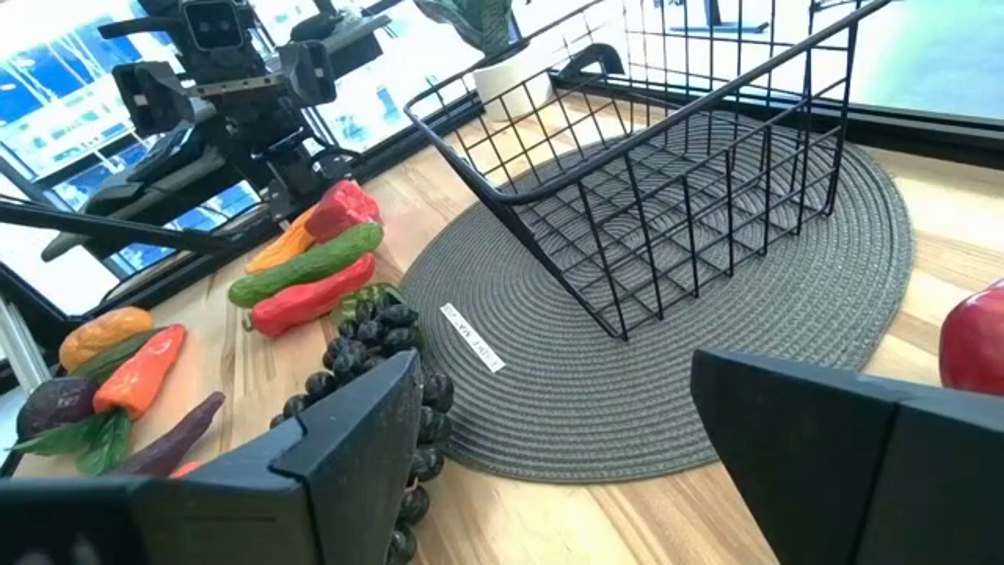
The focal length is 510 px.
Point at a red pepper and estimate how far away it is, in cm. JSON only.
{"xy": [305, 300], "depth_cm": 46.1}
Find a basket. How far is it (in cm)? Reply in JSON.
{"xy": [601, 187], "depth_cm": 45.7}
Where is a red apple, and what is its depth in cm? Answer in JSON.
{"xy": [970, 361], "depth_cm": 17.7}
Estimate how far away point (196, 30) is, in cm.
49.3
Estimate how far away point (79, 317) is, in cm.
67.7
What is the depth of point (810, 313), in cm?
27.3
